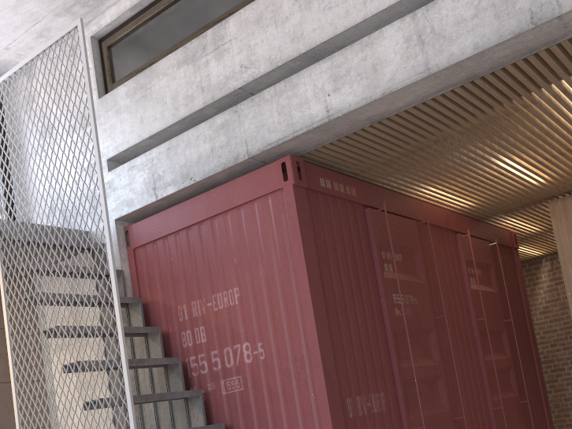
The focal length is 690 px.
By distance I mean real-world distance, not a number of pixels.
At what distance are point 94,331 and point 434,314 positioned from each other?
318 centimetres

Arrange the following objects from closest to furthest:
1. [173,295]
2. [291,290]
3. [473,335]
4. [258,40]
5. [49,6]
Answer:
[291,290], [258,40], [173,295], [49,6], [473,335]

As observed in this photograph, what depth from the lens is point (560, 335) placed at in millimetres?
11236

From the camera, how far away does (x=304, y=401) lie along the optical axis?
16.1ft

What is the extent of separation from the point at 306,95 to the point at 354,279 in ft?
4.87

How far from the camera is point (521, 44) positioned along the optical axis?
4316 millimetres

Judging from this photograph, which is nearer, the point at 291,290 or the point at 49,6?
the point at 291,290

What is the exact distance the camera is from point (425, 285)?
6.48 meters

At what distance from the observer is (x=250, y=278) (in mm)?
5376

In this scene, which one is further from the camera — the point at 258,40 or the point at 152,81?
the point at 152,81

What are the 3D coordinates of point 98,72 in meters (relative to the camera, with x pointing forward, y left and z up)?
(6.70, 1.70, 1.27)

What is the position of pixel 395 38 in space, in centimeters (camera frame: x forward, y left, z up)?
(471, -72, 112)

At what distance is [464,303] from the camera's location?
719cm

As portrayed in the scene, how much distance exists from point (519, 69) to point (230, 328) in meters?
2.80

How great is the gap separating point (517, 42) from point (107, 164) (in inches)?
146

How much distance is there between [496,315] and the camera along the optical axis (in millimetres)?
7735

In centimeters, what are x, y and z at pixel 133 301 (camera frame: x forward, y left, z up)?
(587, 129, -73)

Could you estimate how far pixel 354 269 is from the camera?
18.4ft

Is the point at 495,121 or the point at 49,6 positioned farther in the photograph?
the point at 49,6

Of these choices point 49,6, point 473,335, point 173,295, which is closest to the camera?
point 173,295

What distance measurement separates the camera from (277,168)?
17.4 feet

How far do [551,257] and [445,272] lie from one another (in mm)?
5335

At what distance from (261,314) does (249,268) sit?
38 centimetres
